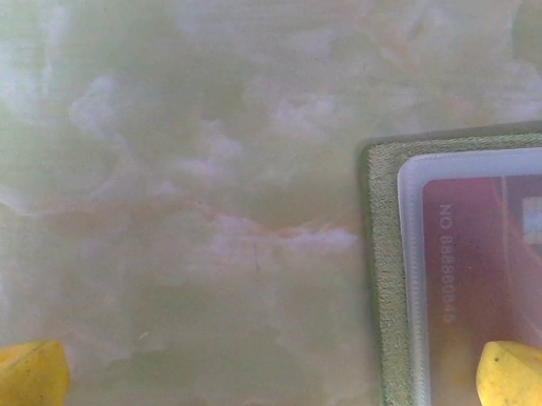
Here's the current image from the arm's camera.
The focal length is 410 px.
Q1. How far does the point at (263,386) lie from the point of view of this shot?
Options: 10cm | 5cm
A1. 10cm

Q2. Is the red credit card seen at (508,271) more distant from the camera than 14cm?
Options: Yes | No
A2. No

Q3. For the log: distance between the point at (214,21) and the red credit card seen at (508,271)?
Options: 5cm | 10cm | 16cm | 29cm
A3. 10cm

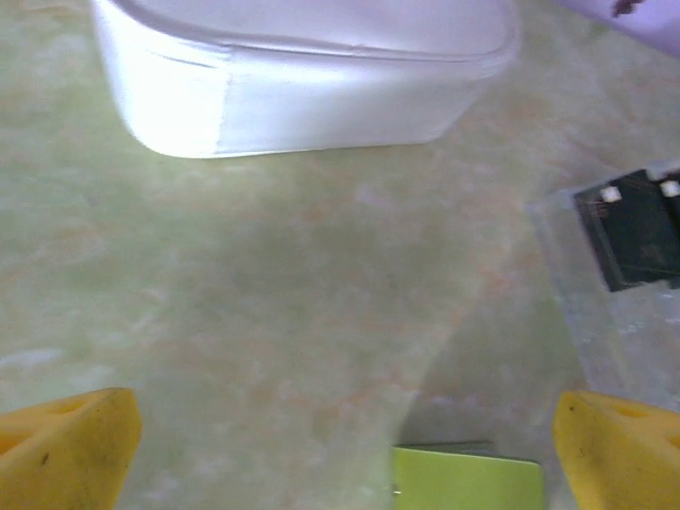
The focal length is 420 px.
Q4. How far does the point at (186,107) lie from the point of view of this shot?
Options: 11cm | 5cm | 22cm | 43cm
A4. 22cm

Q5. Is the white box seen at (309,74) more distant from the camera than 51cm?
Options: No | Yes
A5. No

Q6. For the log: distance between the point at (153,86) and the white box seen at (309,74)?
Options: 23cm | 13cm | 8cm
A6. 8cm

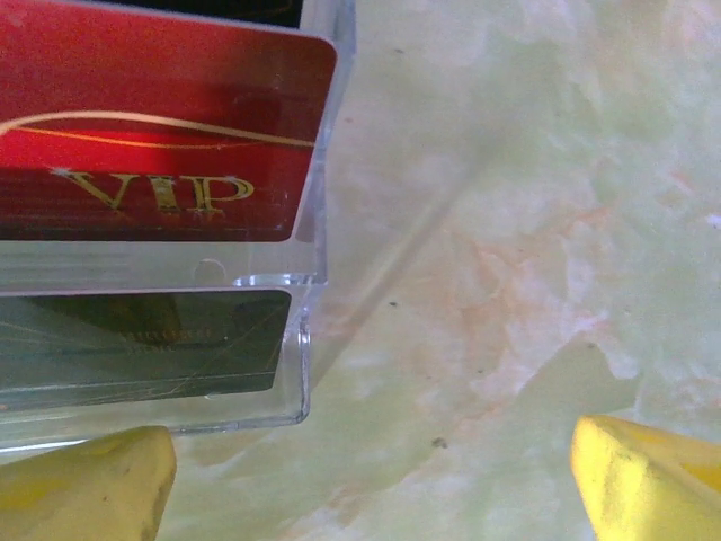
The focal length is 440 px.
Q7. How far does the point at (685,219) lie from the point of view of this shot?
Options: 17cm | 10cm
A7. 17cm

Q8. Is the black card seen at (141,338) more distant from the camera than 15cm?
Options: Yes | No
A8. No

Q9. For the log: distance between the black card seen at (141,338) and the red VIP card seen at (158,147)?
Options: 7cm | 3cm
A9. 3cm

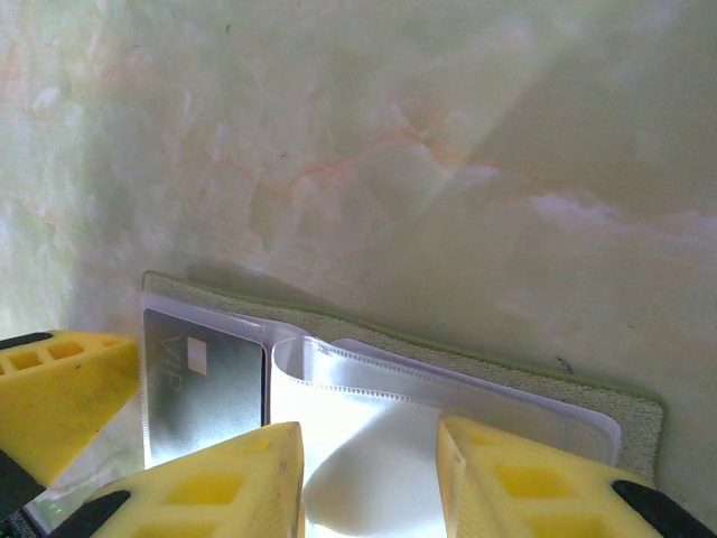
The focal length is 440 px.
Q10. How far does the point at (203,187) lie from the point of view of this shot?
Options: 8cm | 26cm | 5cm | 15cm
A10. 15cm

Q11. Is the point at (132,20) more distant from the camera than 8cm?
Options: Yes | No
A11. Yes

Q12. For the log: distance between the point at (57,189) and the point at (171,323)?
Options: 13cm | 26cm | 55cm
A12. 13cm

